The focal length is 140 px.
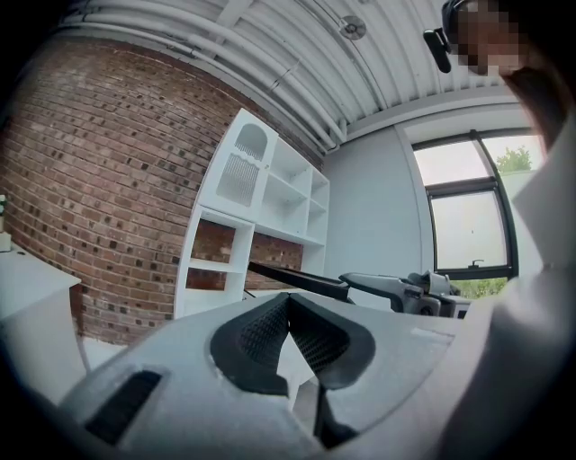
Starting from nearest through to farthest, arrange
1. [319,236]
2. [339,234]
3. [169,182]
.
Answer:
[169,182], [319,236], [339,234]

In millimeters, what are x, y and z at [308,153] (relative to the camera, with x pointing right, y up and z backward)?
(253, 975, -1619)

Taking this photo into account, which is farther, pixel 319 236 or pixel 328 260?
pixel 328 260

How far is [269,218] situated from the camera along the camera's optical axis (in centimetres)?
106.5

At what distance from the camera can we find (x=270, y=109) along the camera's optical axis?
1172 mm

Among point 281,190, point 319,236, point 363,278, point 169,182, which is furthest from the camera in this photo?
point 319,236

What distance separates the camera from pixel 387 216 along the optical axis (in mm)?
1115

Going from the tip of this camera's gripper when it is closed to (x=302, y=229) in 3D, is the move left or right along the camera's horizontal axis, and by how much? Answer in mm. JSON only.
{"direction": "right", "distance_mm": 96}

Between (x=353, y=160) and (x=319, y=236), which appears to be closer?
(x=319, y=236)

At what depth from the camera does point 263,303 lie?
8.7 cm

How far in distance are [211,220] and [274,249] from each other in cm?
59.6

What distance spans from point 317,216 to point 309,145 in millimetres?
1062

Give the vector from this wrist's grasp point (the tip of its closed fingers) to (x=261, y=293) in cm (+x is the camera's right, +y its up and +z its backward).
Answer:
(-21.1, -43.5, -83.7)

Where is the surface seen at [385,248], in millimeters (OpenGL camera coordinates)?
(871, -183, -1064)

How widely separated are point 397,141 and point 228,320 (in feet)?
6.41

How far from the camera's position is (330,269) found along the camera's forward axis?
138.0 centimetres

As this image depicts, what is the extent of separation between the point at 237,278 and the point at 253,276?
0.34m

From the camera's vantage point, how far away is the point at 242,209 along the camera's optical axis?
2.096 ft

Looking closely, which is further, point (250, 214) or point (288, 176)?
point (288, 176)

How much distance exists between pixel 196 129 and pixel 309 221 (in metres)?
1.22

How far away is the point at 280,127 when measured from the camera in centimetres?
129.8

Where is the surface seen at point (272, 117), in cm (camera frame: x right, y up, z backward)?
(-17.7, 120.0, -121.9)

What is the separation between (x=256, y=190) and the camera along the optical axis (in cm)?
69.7

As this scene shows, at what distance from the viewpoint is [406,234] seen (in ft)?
3.17

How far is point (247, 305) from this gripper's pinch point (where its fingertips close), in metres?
0.04

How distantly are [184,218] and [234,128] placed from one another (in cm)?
59.9

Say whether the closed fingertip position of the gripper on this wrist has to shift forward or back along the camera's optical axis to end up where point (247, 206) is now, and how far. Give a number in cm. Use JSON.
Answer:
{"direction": "forward", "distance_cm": 55.5}
